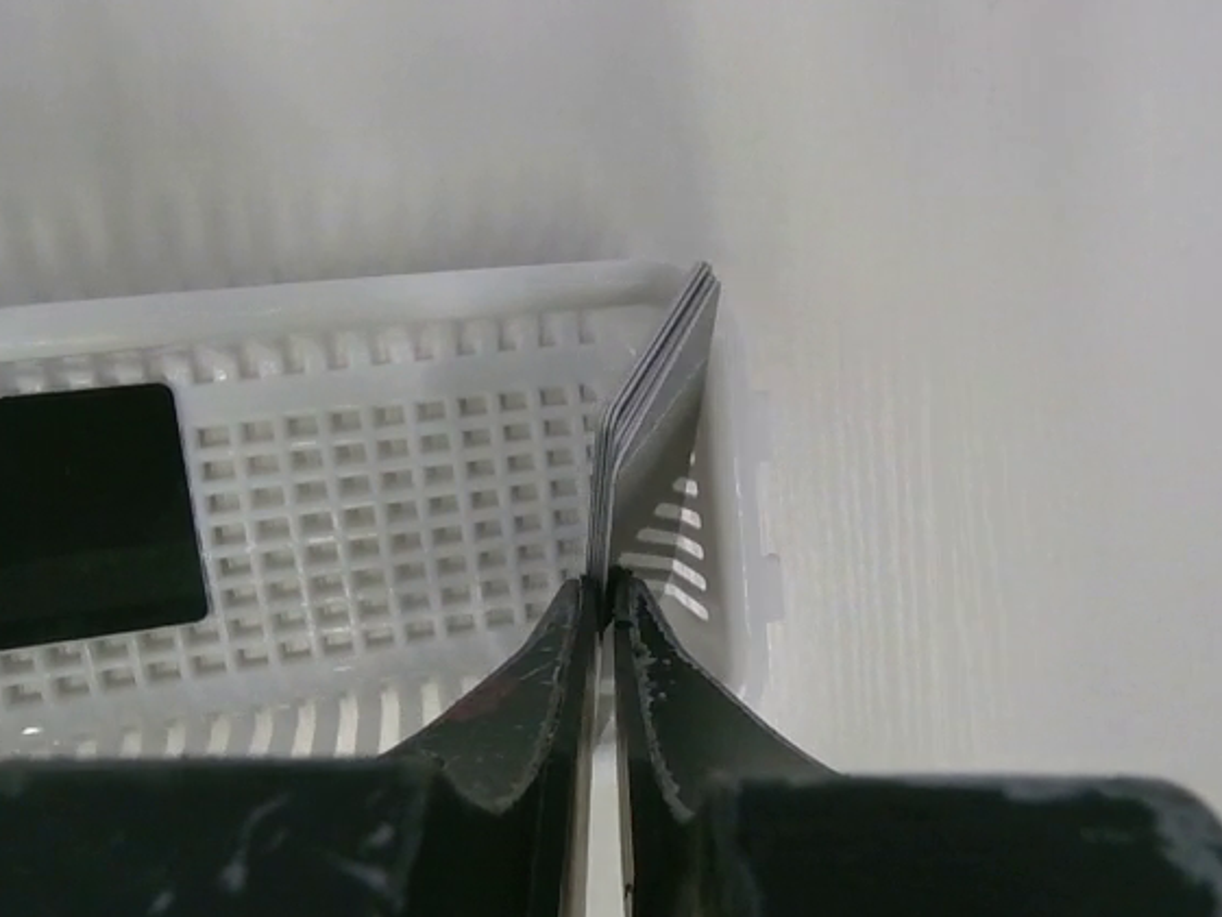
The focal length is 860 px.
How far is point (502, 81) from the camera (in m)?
0.197
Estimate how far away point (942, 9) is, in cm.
21.9
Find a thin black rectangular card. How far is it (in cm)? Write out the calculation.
Position in the image: (66, 539)
Edges: (36, 394), (71, 638)
Span in pixels = sqrt((71 - 36)^2 + (638 - 394)^2) = 246 px
Actual span: about 5.4 cm
Depth = focal length * actual span / span in pixels = 860 * 5.4 / 246 = 18.9 cm
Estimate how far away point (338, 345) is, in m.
0.193
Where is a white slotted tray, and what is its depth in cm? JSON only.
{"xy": [384, 432], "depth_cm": 19.7}
